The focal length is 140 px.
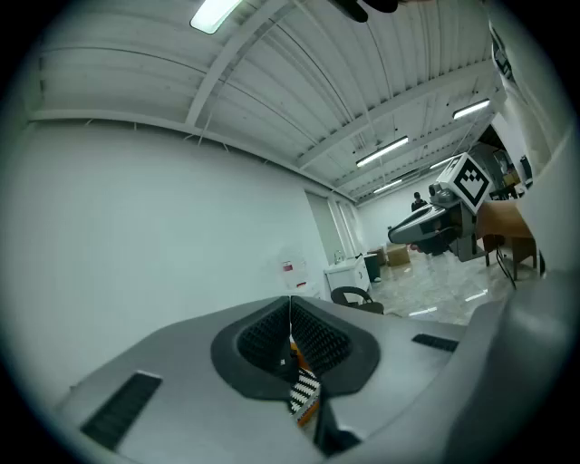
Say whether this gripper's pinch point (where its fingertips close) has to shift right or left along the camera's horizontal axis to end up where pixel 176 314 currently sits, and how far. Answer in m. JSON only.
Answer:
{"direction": "left", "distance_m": 0.876}

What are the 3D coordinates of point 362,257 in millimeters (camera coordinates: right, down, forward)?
(1678, 631, 2953)

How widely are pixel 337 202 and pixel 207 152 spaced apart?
4.495 metres

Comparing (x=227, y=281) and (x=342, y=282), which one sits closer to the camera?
(x=227, y=281)

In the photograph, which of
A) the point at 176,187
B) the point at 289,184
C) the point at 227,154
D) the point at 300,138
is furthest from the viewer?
the point at 289,184

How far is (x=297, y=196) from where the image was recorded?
106.64 inches

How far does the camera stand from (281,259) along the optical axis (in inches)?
64.20

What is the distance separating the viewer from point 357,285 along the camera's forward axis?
2.196 meters

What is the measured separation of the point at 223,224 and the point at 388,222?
21.226 feet

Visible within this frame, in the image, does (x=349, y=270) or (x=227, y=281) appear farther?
(x=349, y=270)

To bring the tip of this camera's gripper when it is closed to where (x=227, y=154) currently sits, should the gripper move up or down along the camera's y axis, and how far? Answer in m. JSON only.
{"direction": "up", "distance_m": 1.117}

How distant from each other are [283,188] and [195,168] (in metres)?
1.471

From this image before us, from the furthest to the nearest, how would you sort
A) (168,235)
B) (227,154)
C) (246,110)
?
(227,154) > (246,110) > (168,235)

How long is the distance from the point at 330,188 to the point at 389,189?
3.272 m

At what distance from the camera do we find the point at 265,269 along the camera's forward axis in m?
1.560

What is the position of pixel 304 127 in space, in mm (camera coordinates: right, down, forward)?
(230, -1678, 1912)

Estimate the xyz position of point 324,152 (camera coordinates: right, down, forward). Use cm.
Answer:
(64.6, -148.1, 235.9)

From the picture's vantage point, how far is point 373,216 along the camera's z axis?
5.685 m

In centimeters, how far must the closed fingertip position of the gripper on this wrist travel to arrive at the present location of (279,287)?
163.6

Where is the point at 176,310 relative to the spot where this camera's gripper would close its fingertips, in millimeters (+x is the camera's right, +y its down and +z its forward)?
(-879, 554, 668)

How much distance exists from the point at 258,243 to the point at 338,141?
2192 millimetres

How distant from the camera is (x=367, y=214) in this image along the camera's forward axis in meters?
5.840

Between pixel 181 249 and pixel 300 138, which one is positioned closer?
pixel 181 249

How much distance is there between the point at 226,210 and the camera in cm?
142.5

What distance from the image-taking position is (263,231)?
1.732m

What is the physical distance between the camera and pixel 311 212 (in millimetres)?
2894

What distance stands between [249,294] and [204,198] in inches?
43.54
